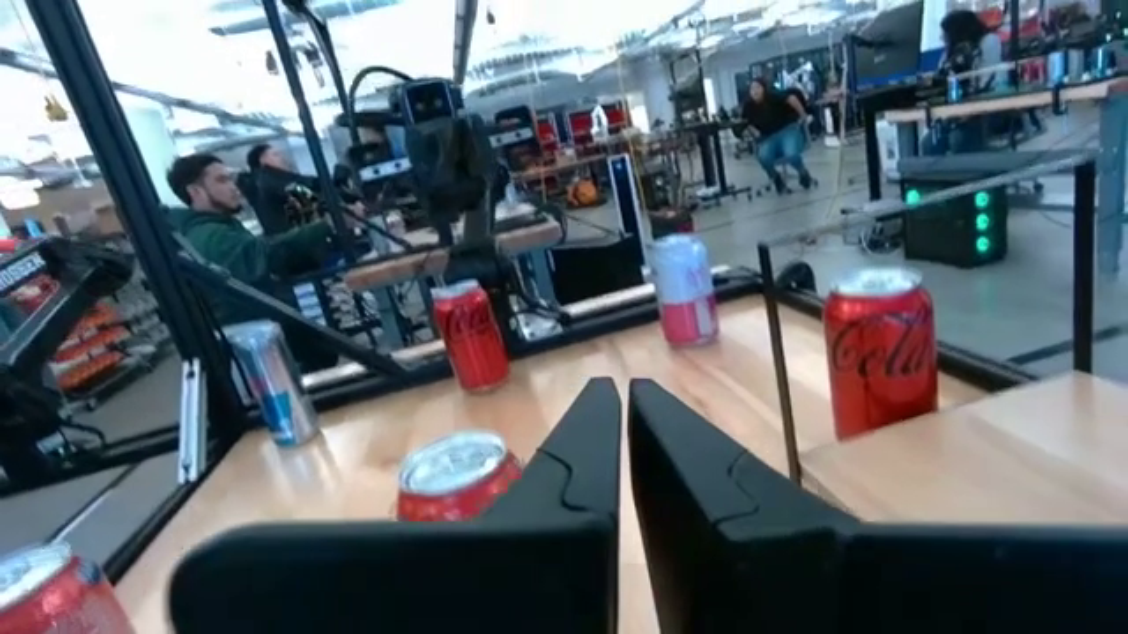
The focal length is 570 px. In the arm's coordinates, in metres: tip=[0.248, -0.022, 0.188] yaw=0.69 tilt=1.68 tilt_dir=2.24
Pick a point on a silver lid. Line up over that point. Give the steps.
Silver lid: at (460, 458)
Spot straight below the gripper: below the image
Error right in the image ~ -0.075 m
Error up in the image ~ 0.140 m
Image right, in the arm's axes = (cos(yaw), sin(yaw)) = (cos(0.69), sin(0.69)) = (0.771, 0.637)
Image up, in the arm's axes = (-sin(yaw), cos(yaw)) = (-0.637, 0.771)
Move = error right * image right + error up * image up = -0.075 * (0.771, 0.637) + 0.140 * (-0.637, 0.771) = (-0.147, 0.060) m
Goal = tip + move = (0.248, -0.022) + (-0.147, 0.060) = (0.101, 0.038) m
Length of the move = sqrt((-0.147)**2 + 0.060**2) = 0.159 m
Lined up already (within 0.02 m)? 0.159 >= 0.02, so no
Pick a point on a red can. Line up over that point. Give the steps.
Red can: at (878, 323)
Spot straight below the gripper: below the image
Error right in the image ~ 0.170 m
Error up in the image ~ 0.238 m
Image right, in the arm's axes = (cos(yaw), sin(yaw)) = (cos(0.69), sin(0.69)) = (0.771, 0.637)
Image up, in the arm's axes = (-sin(yaw), cos(yaw)) = (-0.637, 0.771)
Move = error right * image right + error up * image up = 0.170 * (0.771, 0.637) + 0.238 * (-0.637, 0.771) = (-0.021, 0.292) m
Goal = tip + move = (0.248, -0.022) + (-0.021, 0.292) = (0.227, 0.270) m
Length of the move = sqrt((-0.021)**2 + 0.292**2) = 0.293 m
Lined up already (within 0.02 m)? 0.293 >= 0.02, so no
